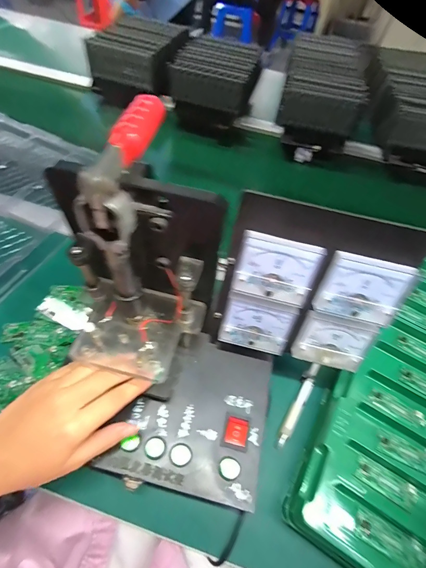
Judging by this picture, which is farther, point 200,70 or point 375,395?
point 200,70

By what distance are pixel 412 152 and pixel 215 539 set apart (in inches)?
30.09

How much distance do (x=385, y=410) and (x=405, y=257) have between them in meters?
0.180

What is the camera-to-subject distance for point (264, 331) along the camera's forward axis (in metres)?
0.294

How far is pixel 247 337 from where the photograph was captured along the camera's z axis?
0.961 ft

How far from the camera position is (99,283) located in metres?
0.260

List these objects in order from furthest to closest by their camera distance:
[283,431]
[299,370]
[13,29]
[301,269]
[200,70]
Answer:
[13,29], [200,70], [299,370], [283,431], [301,269]

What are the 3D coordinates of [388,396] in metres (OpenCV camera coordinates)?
(0.198, 0.126, 0.330)

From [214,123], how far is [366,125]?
1.240 ft

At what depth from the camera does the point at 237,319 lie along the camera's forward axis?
0.291m

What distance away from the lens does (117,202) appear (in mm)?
150

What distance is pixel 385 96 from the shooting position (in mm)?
668

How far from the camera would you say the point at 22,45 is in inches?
40.46

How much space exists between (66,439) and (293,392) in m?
0.250

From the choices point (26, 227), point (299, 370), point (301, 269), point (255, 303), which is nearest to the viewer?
point (301, 269)

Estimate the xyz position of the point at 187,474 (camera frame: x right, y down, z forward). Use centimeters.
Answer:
(-2.2, 16.9, 25.9)

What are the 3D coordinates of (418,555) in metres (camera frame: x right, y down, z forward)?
(0.177, 0.234, 0.252)

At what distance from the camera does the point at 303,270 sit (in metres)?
0.246

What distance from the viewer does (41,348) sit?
349mm

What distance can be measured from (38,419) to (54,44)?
1.366 meters

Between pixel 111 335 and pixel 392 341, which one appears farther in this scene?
pixel 392 341

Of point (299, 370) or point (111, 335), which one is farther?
point (299, 370)

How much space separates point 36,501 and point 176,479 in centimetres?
30.9
